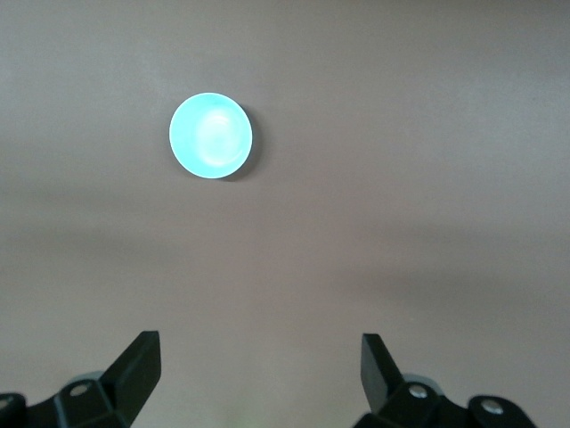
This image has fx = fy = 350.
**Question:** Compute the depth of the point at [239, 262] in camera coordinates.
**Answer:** About 22.6 inches.

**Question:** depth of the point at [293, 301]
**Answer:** About 23.0 inches.

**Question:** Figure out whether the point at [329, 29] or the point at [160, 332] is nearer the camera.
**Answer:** The point at [329, 29].

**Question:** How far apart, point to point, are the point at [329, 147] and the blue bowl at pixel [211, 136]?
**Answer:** About 7.2 inches.

